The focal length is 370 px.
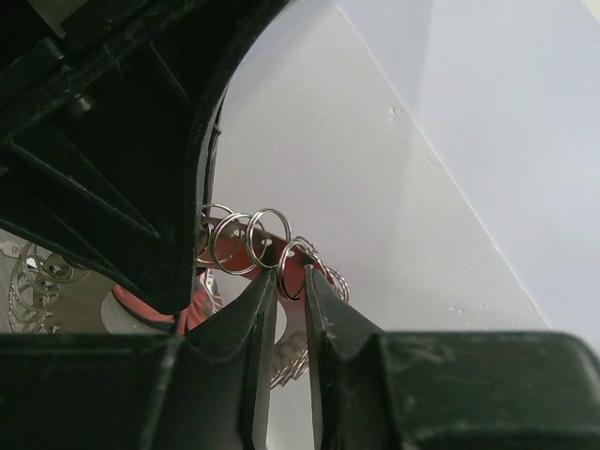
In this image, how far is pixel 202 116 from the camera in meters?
0.083

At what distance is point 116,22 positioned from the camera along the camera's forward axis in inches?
2.64

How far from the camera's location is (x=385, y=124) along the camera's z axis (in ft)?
2.416

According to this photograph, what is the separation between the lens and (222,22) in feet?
0.237

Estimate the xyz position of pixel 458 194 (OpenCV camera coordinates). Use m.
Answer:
(0.306, -0.065, 0.685)

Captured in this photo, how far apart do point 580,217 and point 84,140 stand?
0.755m

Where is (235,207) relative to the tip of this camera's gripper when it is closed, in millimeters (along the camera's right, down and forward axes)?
(-131, -67, 686)

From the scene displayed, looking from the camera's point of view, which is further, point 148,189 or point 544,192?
point 544,192

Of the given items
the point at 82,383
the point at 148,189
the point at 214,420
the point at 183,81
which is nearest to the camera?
the point at 82,383

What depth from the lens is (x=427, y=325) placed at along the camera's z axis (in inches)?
27.06

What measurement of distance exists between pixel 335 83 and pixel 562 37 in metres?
0.410

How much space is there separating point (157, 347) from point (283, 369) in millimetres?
174

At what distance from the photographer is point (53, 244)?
0.354 feet

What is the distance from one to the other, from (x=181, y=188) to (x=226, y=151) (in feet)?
2.568

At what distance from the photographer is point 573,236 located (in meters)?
0.622

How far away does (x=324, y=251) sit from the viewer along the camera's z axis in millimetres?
760

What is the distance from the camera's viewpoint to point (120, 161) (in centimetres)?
9.5

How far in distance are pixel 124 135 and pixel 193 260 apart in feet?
0.155

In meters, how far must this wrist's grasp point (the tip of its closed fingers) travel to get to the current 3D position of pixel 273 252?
0.013

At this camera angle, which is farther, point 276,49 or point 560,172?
point 276,49

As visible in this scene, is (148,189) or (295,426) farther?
(295,426)

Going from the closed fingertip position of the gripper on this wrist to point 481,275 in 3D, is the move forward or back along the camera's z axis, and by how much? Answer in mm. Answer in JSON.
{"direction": "forward", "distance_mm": 515}

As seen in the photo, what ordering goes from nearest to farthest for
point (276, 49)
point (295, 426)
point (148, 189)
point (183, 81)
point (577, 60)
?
point (183, 81)
point (148, 189)
point (577, 60)
point (295, 426)
point (276, 49)

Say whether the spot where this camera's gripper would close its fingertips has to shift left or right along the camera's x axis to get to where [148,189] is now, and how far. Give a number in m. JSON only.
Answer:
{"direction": "left", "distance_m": 0.038}

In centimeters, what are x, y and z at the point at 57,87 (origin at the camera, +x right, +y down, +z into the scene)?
(-4.7, -2.8, 7.3)

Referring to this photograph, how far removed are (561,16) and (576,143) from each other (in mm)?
229

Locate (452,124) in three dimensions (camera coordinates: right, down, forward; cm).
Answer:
(29.9, -19.9, 69.5)
